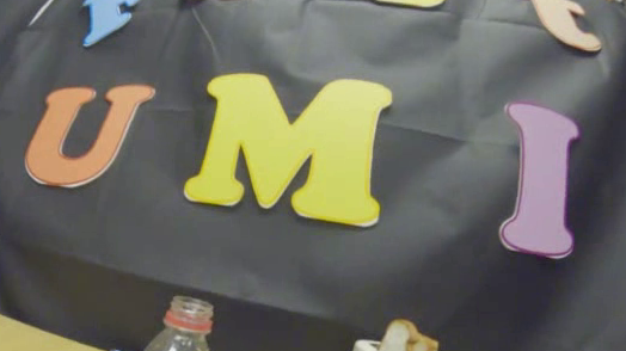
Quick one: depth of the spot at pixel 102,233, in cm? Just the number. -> 68.4
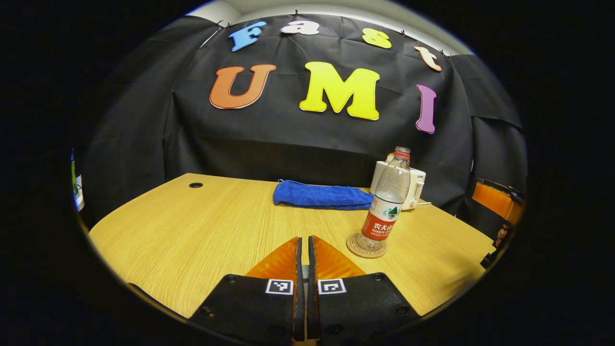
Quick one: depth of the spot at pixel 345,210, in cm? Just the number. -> 43.5
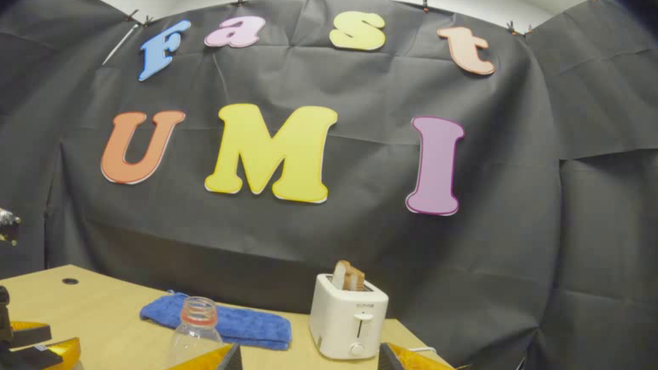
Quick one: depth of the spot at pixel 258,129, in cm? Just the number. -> 78.7
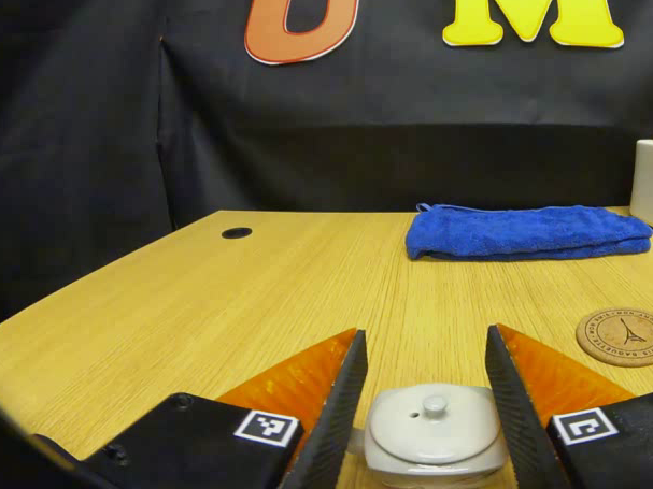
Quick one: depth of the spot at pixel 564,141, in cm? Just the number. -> 44.8
